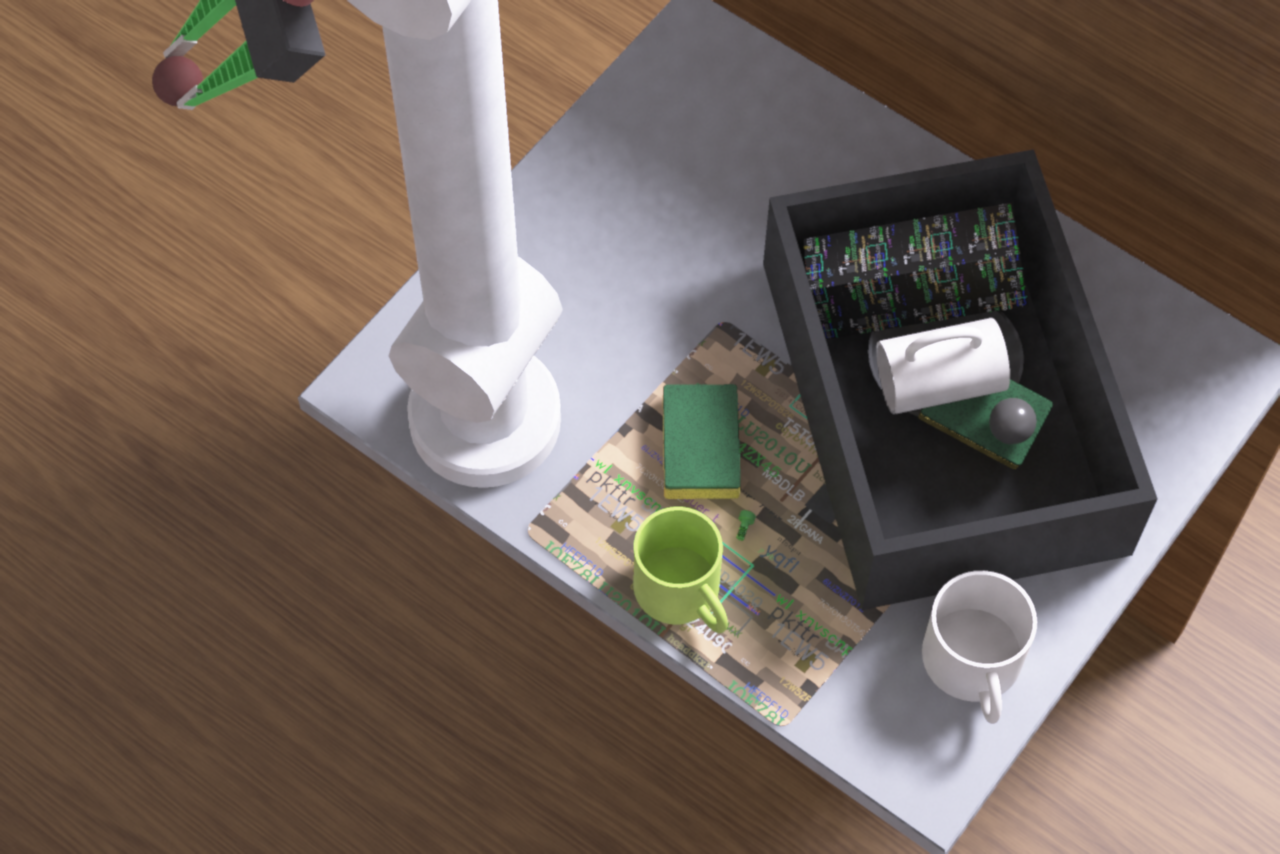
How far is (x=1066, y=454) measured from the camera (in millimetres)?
2295

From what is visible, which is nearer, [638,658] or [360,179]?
[638,658]

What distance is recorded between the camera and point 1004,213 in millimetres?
2274

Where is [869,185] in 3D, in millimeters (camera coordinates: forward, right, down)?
(2295, 217, -229)

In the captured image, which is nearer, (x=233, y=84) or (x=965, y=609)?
(x=233, y=84)

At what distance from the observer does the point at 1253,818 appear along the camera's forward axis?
300.8cm

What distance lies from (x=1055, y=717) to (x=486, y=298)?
1.311 metres

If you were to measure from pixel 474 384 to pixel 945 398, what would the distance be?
1.411 ft

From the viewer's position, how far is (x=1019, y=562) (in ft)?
7.231

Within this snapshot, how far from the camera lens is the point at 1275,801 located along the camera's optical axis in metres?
3.018

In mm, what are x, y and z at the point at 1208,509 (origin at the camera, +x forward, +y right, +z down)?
(2814, 660, 96)

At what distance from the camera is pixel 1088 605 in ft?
7.313

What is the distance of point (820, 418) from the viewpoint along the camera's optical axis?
2244mm

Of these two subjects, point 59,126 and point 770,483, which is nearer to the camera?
point 770,483

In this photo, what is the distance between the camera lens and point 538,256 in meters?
2.400

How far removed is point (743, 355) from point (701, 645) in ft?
1.003

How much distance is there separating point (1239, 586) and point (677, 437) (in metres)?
1.170

